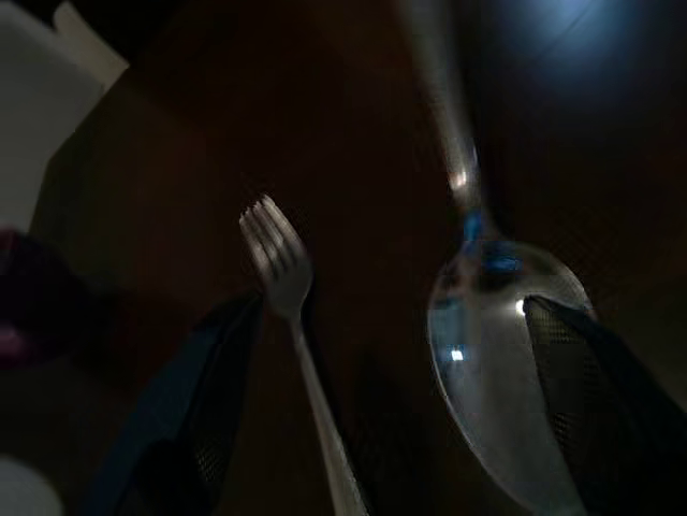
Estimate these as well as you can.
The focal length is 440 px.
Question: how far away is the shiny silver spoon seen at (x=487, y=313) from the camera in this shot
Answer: 5.0 in

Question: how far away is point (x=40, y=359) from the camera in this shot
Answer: 9.5 in

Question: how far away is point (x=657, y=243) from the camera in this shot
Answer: 4.4 in

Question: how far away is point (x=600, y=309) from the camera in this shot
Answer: 4.4 in

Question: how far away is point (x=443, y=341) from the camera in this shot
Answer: 5.2 in

